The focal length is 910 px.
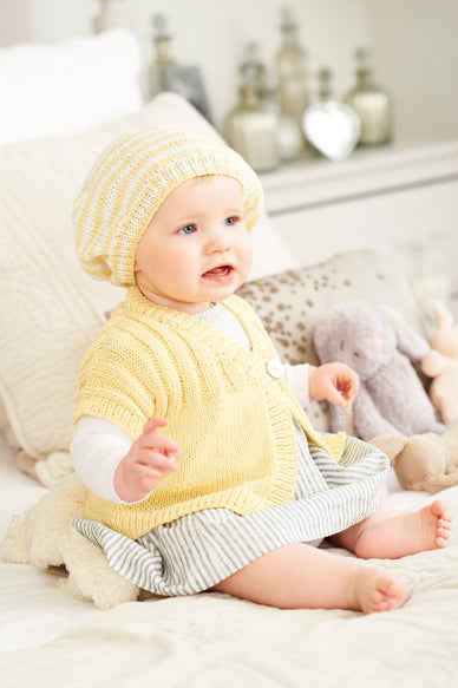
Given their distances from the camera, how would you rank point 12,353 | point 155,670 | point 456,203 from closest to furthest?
point 155,670 → point 12,353 → point 456,203

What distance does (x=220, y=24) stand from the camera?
2602 mm

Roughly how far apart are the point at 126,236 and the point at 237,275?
0.13 meters

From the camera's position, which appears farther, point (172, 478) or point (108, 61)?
point (108, 61)

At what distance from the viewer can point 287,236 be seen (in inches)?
88.7

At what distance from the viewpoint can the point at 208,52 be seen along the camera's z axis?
259 cm

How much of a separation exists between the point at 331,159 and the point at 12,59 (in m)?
1.08

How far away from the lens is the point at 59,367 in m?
1.31

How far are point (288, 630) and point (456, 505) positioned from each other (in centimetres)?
36

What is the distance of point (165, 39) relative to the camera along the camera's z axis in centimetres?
236

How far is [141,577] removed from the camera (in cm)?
93

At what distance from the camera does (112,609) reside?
0.88m

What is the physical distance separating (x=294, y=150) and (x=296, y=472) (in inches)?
64.7

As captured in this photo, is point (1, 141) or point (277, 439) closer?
point (277, 439)

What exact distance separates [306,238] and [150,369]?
54.0 inches

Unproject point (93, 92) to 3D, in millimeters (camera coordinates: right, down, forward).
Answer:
(-250, -465, 1687)

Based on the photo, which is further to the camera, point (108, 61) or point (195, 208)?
point (108, 61)

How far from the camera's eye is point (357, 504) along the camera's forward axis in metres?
1.00

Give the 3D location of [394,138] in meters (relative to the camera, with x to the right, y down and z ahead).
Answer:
(0.53, -0.65, 2.91)

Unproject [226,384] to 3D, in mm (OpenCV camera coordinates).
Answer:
(-3, 44, 999)

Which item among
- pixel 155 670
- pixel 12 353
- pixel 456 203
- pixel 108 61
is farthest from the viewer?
pixel 456 203

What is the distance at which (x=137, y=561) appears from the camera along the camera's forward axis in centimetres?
94

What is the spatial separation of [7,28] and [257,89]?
72 centimetres
